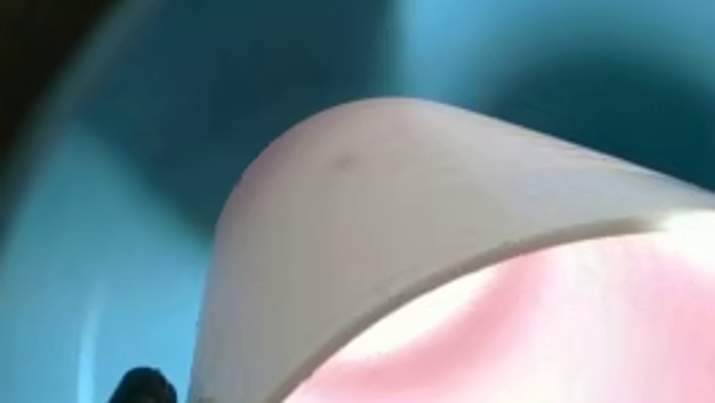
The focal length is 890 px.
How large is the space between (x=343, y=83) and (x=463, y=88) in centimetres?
3.5

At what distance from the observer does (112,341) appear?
16.2 cm

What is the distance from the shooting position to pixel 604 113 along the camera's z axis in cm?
22.3

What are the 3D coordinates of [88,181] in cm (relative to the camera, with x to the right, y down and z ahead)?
(-4.8, -0.3, 15.2)

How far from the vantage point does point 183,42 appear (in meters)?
0.161

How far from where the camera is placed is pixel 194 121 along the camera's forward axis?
16.7cm

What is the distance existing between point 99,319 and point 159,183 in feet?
0.089

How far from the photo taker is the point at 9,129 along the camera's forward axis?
145 mm

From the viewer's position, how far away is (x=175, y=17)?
0.519 ft

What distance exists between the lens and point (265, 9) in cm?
17.1

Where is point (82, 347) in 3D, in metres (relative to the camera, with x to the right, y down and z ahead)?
(-0.050, 0.027, 0.157)

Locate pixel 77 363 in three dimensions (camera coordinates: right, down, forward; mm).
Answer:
(-50, 29, 156)

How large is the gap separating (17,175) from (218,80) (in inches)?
1.71

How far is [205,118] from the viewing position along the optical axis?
0.552ft

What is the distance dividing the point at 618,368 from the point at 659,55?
109 millimetres

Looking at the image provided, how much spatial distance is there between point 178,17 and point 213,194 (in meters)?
0.036

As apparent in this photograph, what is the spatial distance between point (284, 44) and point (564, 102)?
0.077m

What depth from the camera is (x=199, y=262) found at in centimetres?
17.4
